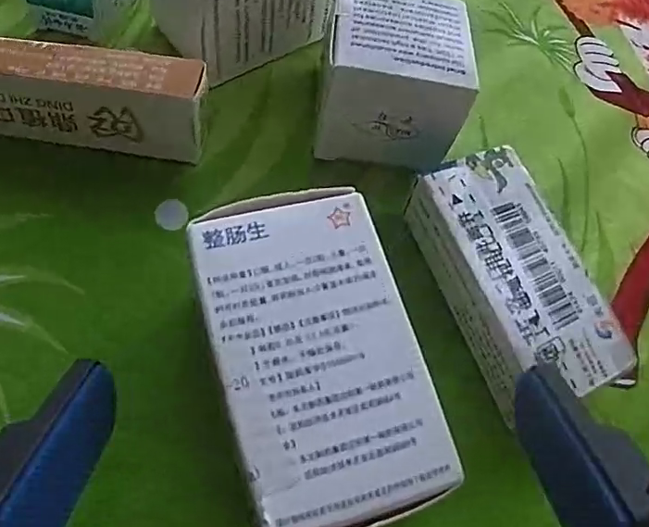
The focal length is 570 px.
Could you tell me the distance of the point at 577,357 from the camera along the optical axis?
0.13 m

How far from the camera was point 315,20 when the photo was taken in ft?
0.59

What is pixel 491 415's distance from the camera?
0.15 m

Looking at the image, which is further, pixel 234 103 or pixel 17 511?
pixel 234 103

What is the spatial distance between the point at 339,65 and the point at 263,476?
10.0cm

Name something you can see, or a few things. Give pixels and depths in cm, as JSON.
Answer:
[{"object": "white medicine box", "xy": [318, 365], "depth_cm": 10.7}]

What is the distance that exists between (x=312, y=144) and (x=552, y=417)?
4.33 inches

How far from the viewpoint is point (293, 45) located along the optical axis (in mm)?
183

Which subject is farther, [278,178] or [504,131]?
[504,131]

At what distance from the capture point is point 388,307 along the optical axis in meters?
0.11

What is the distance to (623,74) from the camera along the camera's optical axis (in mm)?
221

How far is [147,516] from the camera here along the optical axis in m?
0.12

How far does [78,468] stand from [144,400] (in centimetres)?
4.2

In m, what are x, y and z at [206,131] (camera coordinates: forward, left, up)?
(0.166, 0.035, 0.040)

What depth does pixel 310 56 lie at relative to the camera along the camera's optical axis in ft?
0.62

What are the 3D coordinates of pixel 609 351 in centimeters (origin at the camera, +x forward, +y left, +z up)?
(13.2, -7.3, -2.4)

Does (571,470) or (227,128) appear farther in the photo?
(227,128)

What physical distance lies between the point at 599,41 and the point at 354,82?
0.16 metres
